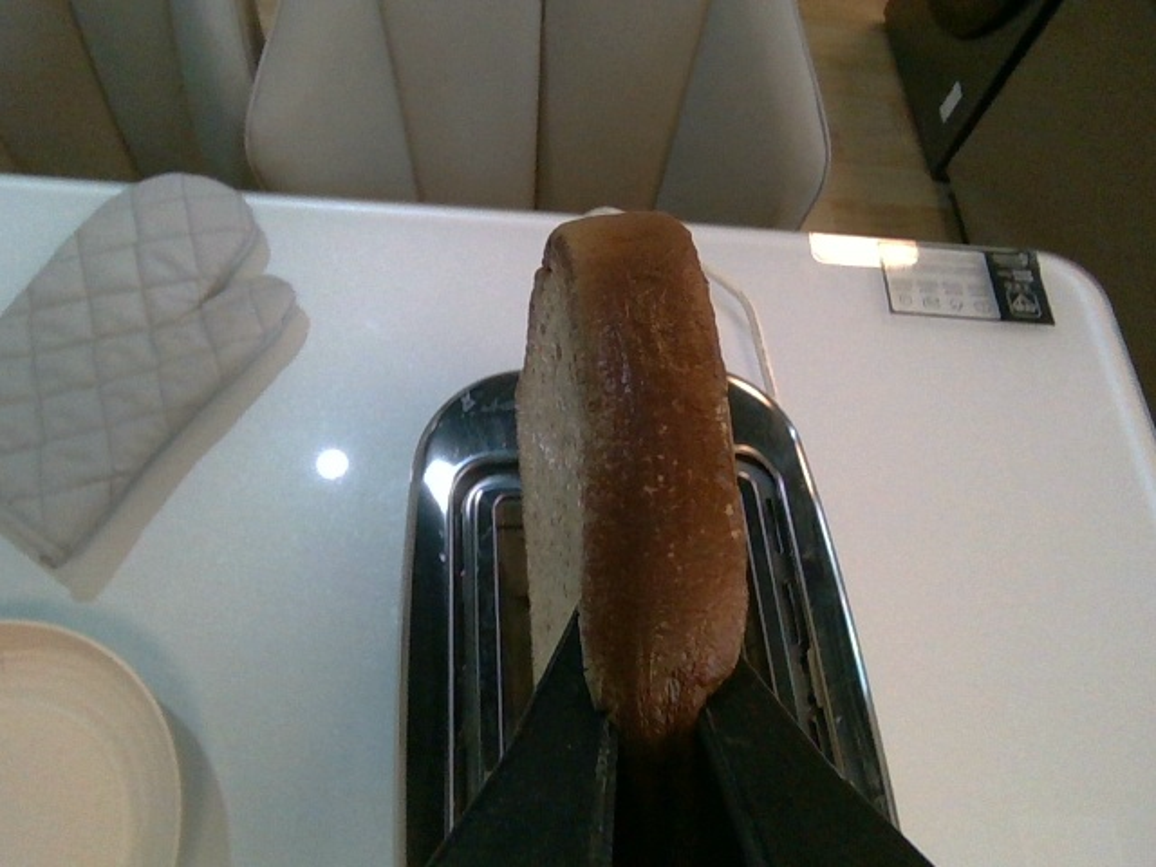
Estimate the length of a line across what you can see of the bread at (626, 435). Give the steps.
Actual size: about 6.5 cm
Opposite edges: (608, 215), (653, 751)
Size in the image = sqrt((653 - 608)^2 + (751 - 215)^2) = 538 px
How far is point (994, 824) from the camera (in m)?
0.398
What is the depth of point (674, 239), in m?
0.091
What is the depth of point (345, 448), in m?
0.469
